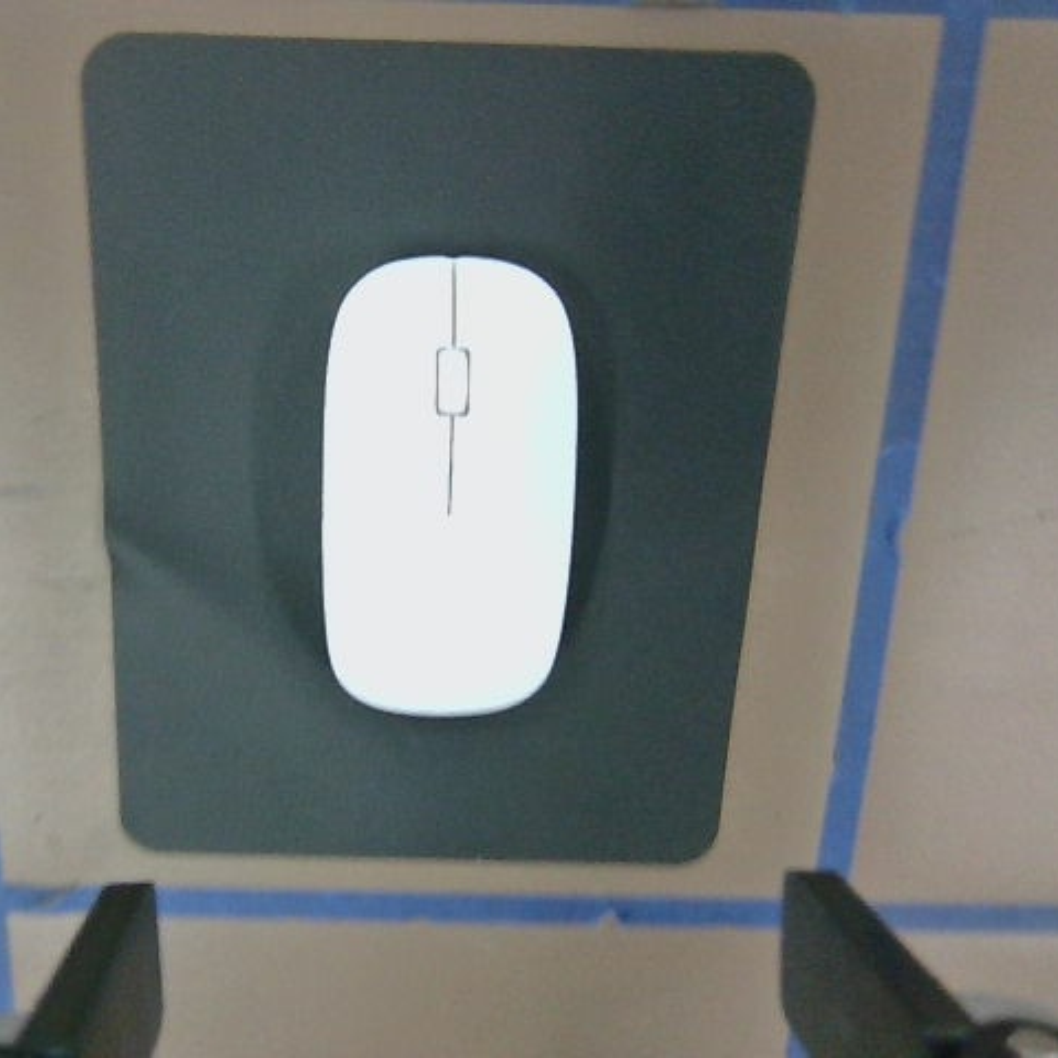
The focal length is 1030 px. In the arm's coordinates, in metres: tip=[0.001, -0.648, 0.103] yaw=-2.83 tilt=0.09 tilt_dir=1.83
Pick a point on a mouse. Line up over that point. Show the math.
Mouse: pixel (450, 369)
Going straight down, the gripper lands at: (437, 685)
Gap right in the picture ≈ 0.004 m
Gap up in the picture ≈ 0.078 m
Picture right, in the arm's axes = (cos(yaw), sin(yaw)) = (cos(-2.83), sin(-2.83)) = (-0.952, -0.307)
Picture up, in the arm's axes = (-sin(yaw), cos(yaw)) = (0.307, -0.952)
Move = gap right × picture right + gap up × picture up = 0.004 × (-0.952, -0.307) + 0.078 × (0.307, -0.952) = (0.020, -0.075) m
Goal = tip + move = (0.001, -0.648) + (0.020, -0.075) = (0.021, -0.723) m
Distance to move = √(0.020² + (-0.075)²) = 0.078 m
Lined up before the move (within 0.02 m)? 0.078 ≥ 0.02, so no
